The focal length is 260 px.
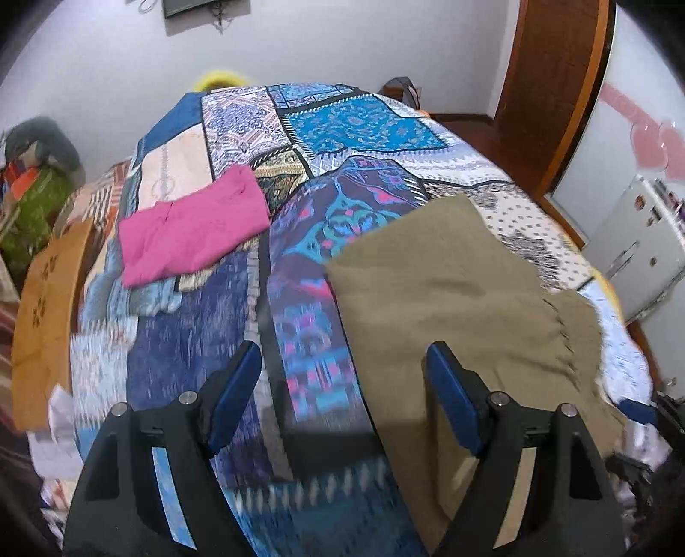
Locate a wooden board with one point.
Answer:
(43, 300)

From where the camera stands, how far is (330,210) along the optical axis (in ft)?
0.849

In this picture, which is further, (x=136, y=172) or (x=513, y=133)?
(x=513, y=133)

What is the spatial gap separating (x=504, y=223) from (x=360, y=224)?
21.1 cm

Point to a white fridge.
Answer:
(642, 240)

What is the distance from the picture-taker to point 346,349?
0.578 ft

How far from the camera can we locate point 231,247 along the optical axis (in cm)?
32.6

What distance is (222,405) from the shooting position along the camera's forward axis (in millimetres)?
72

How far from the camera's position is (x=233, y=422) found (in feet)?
0.248

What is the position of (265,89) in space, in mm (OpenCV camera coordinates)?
(-201, -476, 526)

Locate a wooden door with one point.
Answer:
(552,86)

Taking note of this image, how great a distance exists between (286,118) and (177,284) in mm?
411

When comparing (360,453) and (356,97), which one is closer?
(360,453)

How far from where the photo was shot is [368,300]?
0.577ft

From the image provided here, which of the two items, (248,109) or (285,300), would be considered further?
(248,109)

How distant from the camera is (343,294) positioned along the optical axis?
181 mm

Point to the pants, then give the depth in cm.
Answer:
(450, 279), 17.8 cm

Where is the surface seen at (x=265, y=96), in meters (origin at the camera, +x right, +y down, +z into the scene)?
(-0.194, -0.439, 0.515)

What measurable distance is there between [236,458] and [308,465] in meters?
0.053

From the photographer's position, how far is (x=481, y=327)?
0.457ft

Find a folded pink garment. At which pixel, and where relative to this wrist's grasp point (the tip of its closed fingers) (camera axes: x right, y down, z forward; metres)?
(193, 232), offset (-0.226, -0.101, 0.214)

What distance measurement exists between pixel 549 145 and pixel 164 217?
2.305 m
